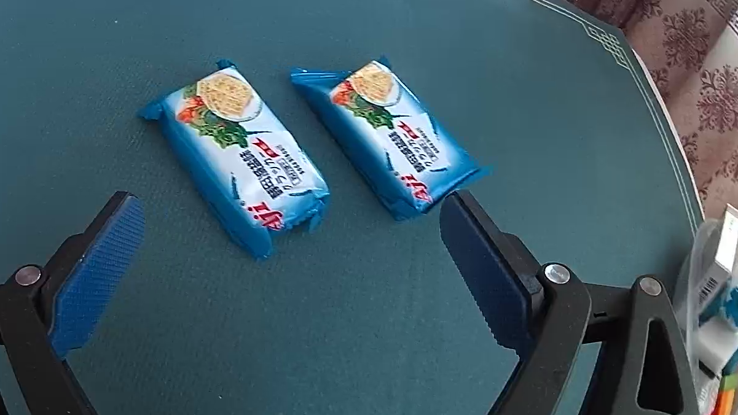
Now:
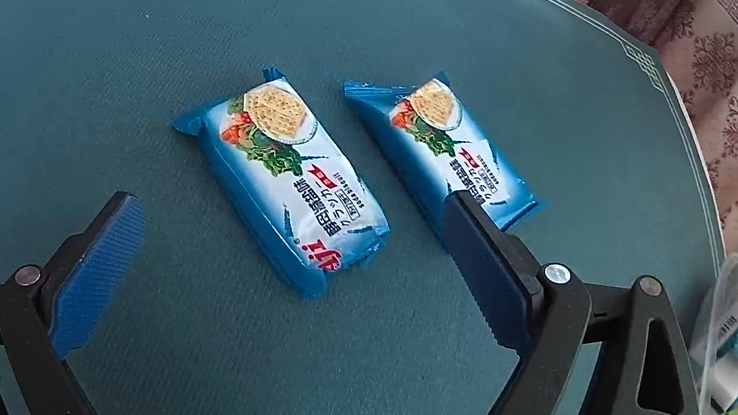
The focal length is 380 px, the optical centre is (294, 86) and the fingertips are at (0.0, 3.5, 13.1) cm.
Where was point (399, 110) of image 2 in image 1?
[339, 89]
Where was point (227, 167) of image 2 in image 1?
[183, 144]
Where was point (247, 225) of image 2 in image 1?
[201, 193]
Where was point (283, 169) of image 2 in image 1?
[231, 143]
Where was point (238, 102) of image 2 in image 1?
[192, 89]
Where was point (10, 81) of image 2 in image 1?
out of view
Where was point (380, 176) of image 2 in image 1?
[326, 152]
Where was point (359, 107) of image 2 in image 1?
[306, 91]
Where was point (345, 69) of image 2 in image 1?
[295, 59]
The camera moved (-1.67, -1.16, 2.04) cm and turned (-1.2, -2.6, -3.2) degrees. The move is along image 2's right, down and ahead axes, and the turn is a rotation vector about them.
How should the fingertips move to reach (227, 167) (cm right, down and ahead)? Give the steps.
Match in image 1: (183, 144)
Lens distortion: small
Corrected for the turn = (183, 144) rotated by (1.2, 2.6, 3.2) degrees = (199, 130)
Disparity in y = 130 - 167 = -37 px
Pixels from centre = 130 - 86 = 44 px
Depth = (focal length * move down - pixels from centre * move ahead) / disparity = (380 * (-1.16) - 44 * 2.04) / (-37) = (-440.8 - 89.76) / (-37) = -530.56 / (-37) = 14.3 cm
Right of the camera = (x - centre x) * depth / focal length = (227 - 294) * 14.3 / 380 = -2.5 cm
Down from the camera = (y - centre y) * depth / focal length = (167 - 86) * 14.3 / 380 = 3.0 cm
Offset = (right, down, depth) - fingertips = (-2.5, 3.0, 14.3) - (0.0, 3.5, 13.1) = (-2.5, -0.5, 1.2) cm
Between the fingers? maybe
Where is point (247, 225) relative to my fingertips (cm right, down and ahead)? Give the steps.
Match in image 1: (201, 193)
Lens distortion: small
Corrected for the turn = (201, 193) rotated by (1.2, 2.6, 3.2) degrees = (214, 179)
Disparity in y = 179 - 225 = -46 px
Pixels from centre = 179 - 86 = 93 px
Depth = (focal length * move down - pixels from centre * move ahead) / disparity = (380 * (-1.16) - 93 * 2.04) / (-46) = (-440.8 - 189.72) / (-46) = -630.52 / (-46) = 13.7 cm
Right of the camera ≈ -1.8 cm
Down from the camera ≈ 5.3 cm
Offset = (right, down, depth) - fingertips = (-1.8, 5.3, 13.7) - (0.0, 3.5, 13.1) = (-1.8, 1.8, 0.6) cm
Between the fingers? no
